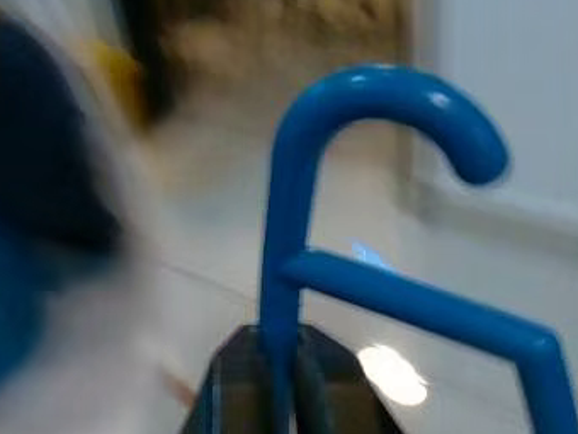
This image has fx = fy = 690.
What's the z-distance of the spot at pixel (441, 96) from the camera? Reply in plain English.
The spot at pixel (441, 96) appears at a camera distance of 8.5 centimetres.
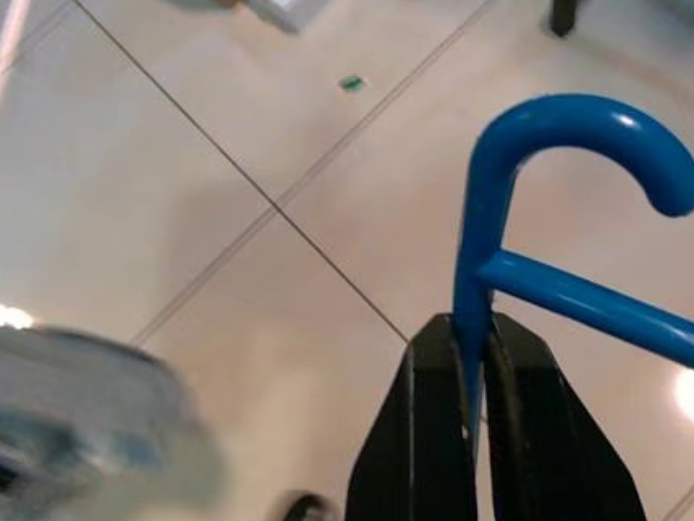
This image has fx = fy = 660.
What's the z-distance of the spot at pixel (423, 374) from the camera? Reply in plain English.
The spot at pixel (423, 374) appears at a camera distance of 8.5 centimetres.
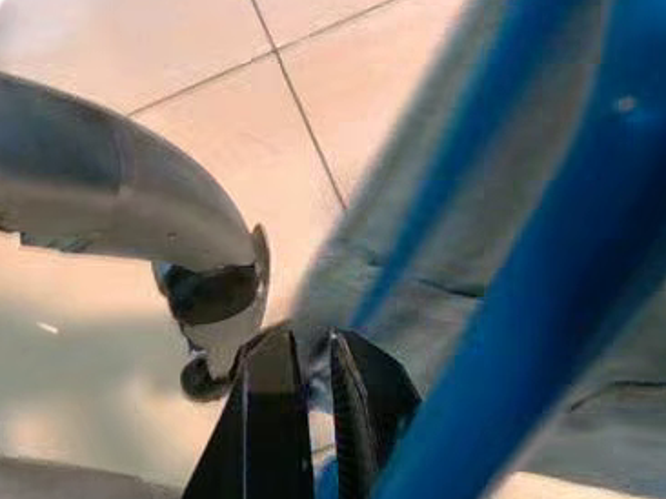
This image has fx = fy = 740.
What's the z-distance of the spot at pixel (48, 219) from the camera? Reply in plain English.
The spot at pixel (48, 219) appears at a camera distance of 39.7 centimetres.
